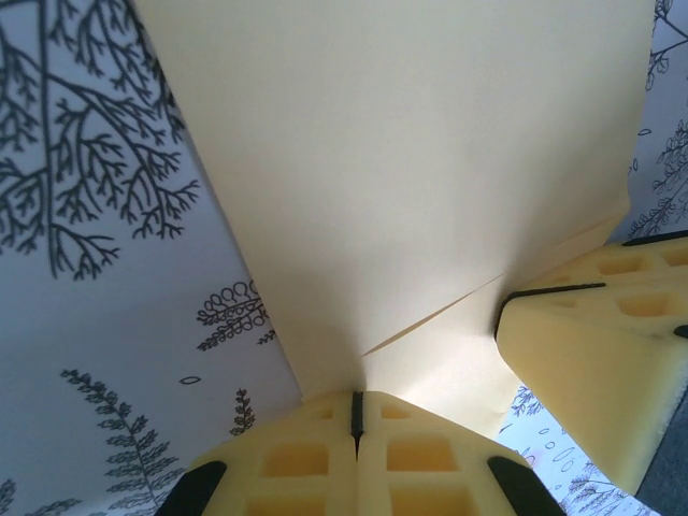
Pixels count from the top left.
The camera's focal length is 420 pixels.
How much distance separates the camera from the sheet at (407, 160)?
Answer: Its depth is about 7.5 cm.
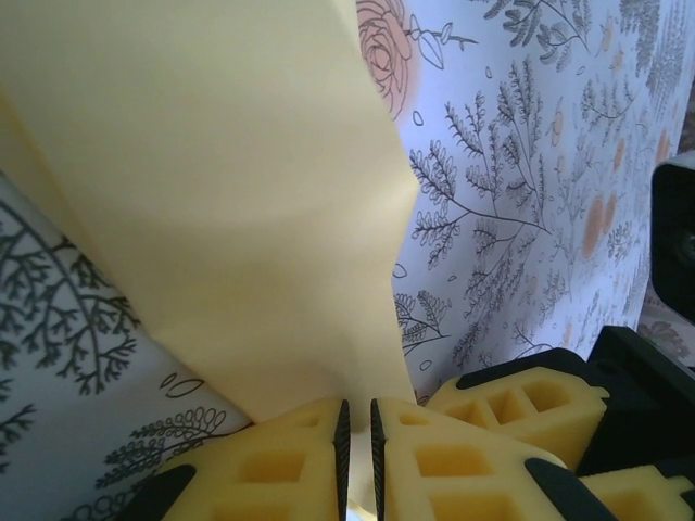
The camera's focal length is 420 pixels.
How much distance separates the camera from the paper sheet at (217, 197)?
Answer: Its depth is about 6.5 cm.
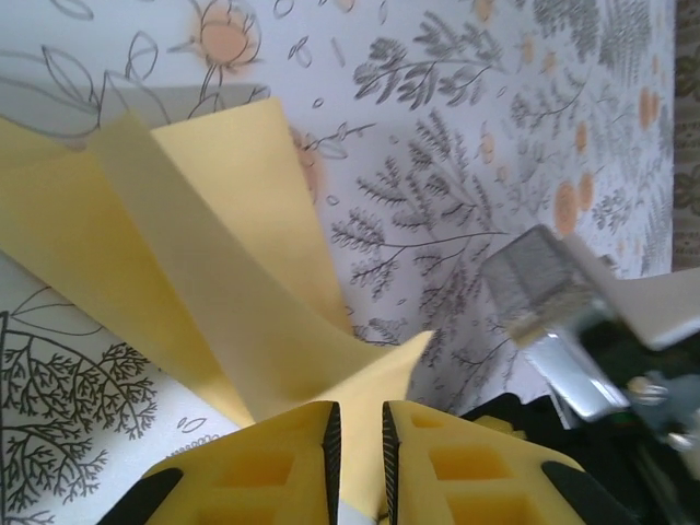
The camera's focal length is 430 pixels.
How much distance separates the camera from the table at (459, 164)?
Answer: Its depth is about 18.7 cm.
